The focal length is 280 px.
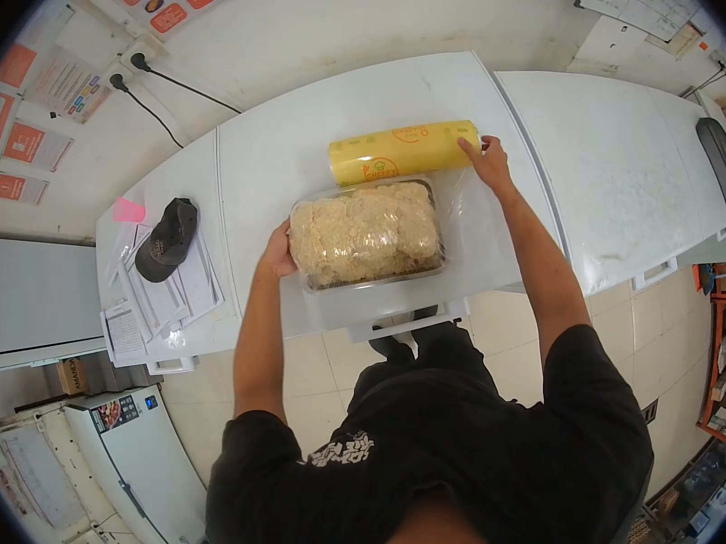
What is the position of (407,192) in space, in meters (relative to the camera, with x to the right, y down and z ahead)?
(0.080, -0.144, 0.489)

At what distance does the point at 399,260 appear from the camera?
1.803ft

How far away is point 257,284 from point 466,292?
437mm

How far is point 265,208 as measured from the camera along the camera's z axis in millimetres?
663

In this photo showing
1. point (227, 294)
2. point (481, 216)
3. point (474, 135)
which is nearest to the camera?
point (474, 135)

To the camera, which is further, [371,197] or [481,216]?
[481,216]

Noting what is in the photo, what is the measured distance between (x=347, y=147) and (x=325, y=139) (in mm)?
160

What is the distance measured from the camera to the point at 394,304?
1.951 ft

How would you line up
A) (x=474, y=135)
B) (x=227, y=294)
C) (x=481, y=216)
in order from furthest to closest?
(x=227, y=294), (x=481, y=216), (x=474, y=135)

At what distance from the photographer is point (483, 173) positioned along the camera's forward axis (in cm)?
45.3

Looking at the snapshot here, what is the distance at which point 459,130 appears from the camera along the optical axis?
48.8cm

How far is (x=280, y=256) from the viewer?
52.5 centimetres

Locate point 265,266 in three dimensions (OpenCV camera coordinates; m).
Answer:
(-0.183, -0.010, 0.503)

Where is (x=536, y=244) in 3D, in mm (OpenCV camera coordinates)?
(266, -44, 368)

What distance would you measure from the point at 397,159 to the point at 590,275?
0.568m

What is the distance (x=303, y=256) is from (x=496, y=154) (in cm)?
41.8

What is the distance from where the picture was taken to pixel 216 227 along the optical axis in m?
0.687

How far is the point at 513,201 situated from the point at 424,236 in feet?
0.562

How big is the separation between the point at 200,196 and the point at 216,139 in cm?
18.9

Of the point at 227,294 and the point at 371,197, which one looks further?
the point at 227,294

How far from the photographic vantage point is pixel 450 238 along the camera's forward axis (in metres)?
0.581

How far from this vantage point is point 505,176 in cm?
44.1
